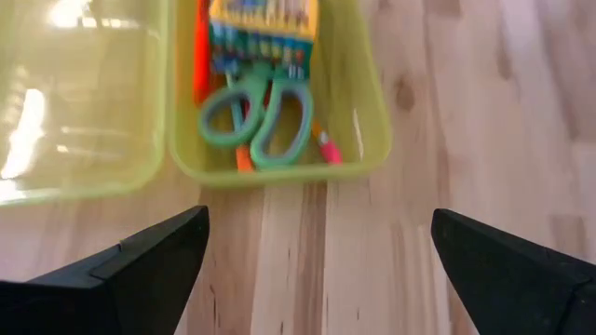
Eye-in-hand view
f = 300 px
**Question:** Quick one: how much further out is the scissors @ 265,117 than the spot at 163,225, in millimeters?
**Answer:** 121 mm

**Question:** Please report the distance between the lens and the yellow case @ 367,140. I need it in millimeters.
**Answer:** 238 mm

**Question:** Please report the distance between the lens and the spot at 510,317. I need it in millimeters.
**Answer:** 74 mm

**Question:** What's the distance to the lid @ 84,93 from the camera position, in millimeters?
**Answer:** 215 mm

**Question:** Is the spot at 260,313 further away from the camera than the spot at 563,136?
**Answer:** no

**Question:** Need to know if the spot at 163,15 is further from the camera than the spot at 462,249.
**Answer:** yes

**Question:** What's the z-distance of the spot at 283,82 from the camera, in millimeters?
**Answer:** 218 mm

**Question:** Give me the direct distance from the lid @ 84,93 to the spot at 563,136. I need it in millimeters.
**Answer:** 400 mm

